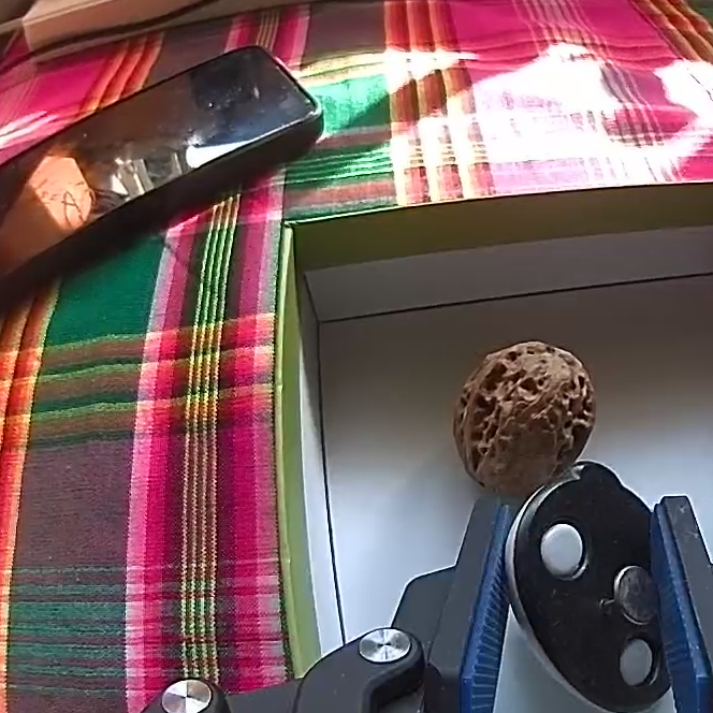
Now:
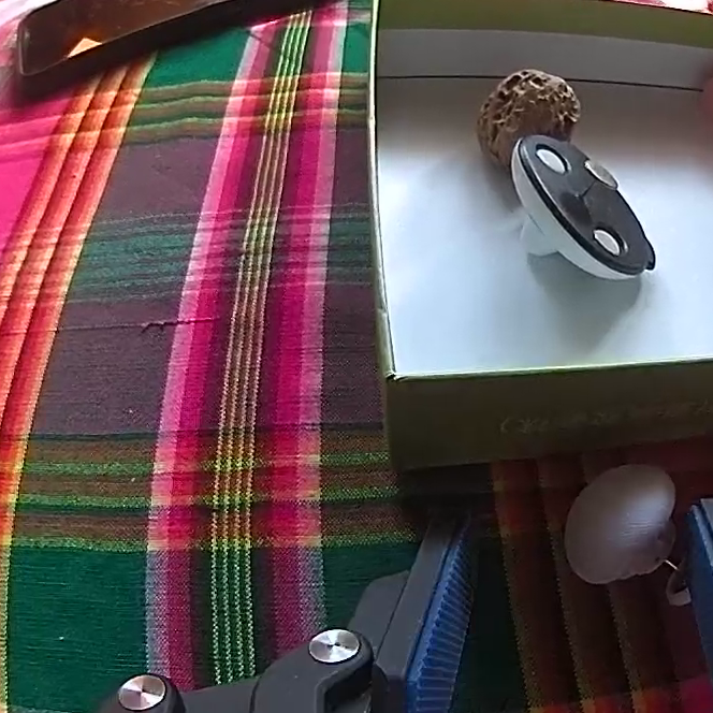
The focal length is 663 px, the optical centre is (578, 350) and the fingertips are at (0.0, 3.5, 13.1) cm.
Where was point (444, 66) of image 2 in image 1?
[410, 298]
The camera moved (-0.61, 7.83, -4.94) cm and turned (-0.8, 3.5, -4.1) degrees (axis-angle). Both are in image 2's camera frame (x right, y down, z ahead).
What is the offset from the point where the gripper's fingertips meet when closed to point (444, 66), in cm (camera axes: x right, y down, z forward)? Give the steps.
In image 1: (410, 298)
Lens distortion: too large to triangulate
Depth by eye ~ 20.8 cm
Right of the camera ~ -4.6 cm
Down from the camera ~ -9.7 cm
From the fingertips = (right, down, depth) - fingertips = (-4.6, -9.7, 20.8) - (0.0, 3.5, 13.1) = (-4.6, -13.2, 7.7) cm
Is that point where the fingertips would close? no
